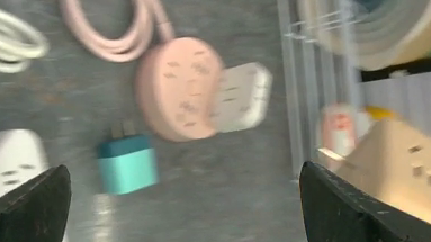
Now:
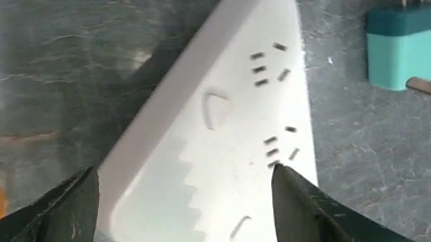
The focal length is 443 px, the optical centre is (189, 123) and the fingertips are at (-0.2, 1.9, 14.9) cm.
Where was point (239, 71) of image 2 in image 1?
out of view
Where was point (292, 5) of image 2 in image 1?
[37, 140]
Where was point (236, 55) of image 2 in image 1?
out of view
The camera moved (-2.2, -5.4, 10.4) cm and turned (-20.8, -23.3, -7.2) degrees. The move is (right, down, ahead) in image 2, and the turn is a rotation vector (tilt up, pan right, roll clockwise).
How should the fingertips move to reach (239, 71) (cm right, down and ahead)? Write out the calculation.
Match in image 1: out of view, so can't triangulate
Estimated depth ≈ 19.4 cm
Right of the camera = (x - centre x) * depth / focal length = (239 - 189) * 19.4 / 443 = 2.2 cm
Down from the camera = (y - centre y) * depth / focal length = (71 - 123) * 19.4 / 443 = -2.3 cm
From the fingertips = (right, down, depth) - fingertips = (2.2, -2.3, 19.4) - (-0.2, 1.9, 14.9) = (2.4, -4.2, 4.5) cm
Between the fingers? no
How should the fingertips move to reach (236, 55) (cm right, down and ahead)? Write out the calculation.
Match in image 1: out of view, so can't triangulate
Estimated depth ≈ 19.2 cm
Right of the camera = (x - centre x) * depth / focal length = (236 - 189) * 19.2 / 443 = 2.0 cm
Down from the camera = (y - centre y) * depth / focal length = (55 - 123) * 19.2 / 443 = -2.9 cm
From the fingertips = (right, down, depth) - fingertips = (2.0, -2.9, 19.2) - (-0.2, 1.9, 14.9) = (2.2, -4.8, 4.3) cm
Between the fingers? no
